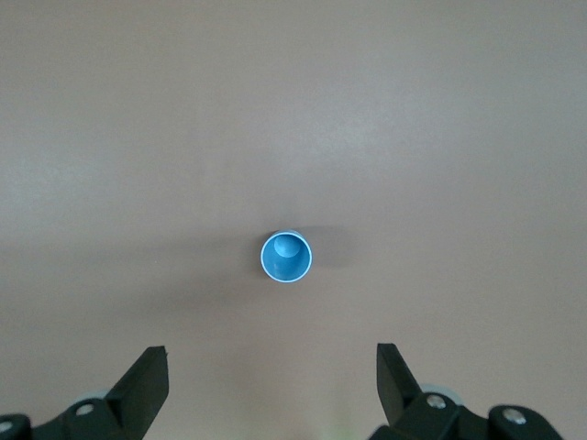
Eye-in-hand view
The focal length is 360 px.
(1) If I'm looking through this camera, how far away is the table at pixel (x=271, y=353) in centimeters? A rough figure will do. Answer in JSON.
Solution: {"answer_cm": 68}
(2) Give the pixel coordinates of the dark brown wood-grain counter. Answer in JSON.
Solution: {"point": null}
